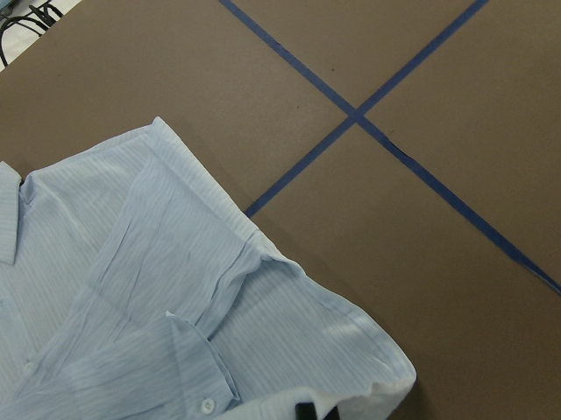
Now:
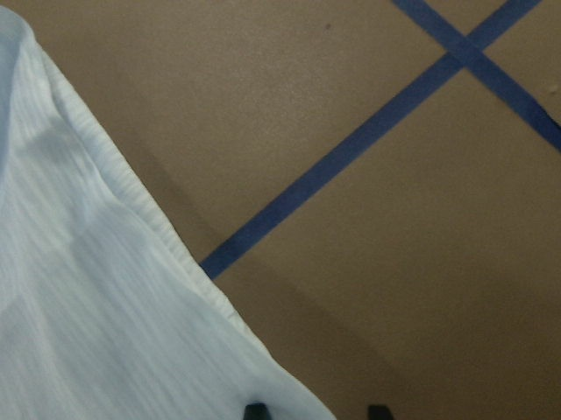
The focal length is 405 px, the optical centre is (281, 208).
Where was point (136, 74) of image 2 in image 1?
[211, 132]
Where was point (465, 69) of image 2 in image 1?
[356, 123]
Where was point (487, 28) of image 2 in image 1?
[365, 105]
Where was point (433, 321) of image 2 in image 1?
[342, 227]
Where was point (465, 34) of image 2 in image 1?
[356, 108]
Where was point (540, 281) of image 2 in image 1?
[385, 207]
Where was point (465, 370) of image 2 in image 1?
[355, 245]
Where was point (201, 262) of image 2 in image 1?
[243, 211]
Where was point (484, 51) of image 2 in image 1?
[363, 115]
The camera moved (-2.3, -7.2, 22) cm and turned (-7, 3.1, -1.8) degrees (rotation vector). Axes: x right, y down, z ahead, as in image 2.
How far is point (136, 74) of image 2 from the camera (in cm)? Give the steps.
Match in image 1: (211, 132)
Lens distortion: small
Without the rotation = (211, 132) rotated by (7, -3.1, 1.8) degrees = (189, 76)
Disparity in x = 189 − 136 = 53 px
Pixels from centre = 189 − 281 = -92 px
Depth = (focal length × move right − pixels from centre × move ahead) / disparity = (405 × (-2.3) − (-92) × 22) / 53 = (-931.5 − (-2024)) / 53 = 1092.5 / 53 = 20.6 cm
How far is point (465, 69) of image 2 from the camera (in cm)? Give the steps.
Match in image 1: (356, 123)
Lens distortion: small
Without the rotation = (356, 123) rotated by (7, -3.1, 1.8) degrees = (339, 73)
Disparity in x = 339 − 465 = -126 px
Pixels from centre = 339 − 281 = 58 px
Depth = (focal length × move right − pixels from centre × move ahead) / disparity = (405 × (-2.3) − 58 × 22) / (-126) = (-931.5 − 1276) / (-126) = -2207.5 / (-126) = 17.5 cm
